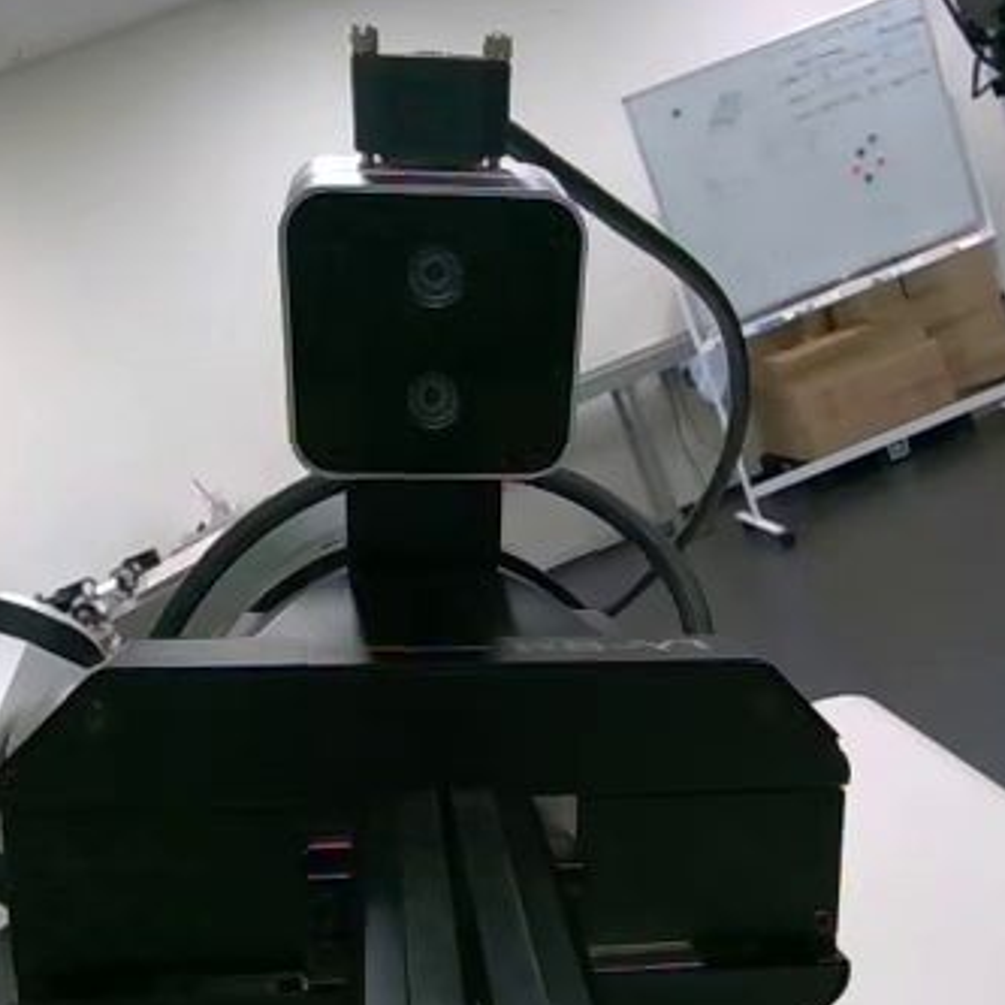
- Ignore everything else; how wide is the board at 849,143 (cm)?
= 112.0
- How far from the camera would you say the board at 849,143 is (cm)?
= 426.6
